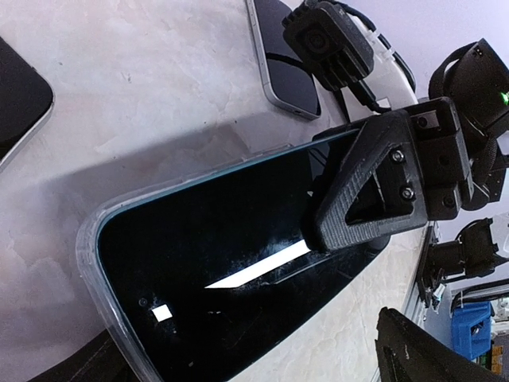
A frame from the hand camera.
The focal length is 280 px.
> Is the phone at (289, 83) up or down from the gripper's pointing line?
Up.
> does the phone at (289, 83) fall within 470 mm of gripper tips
Yes.
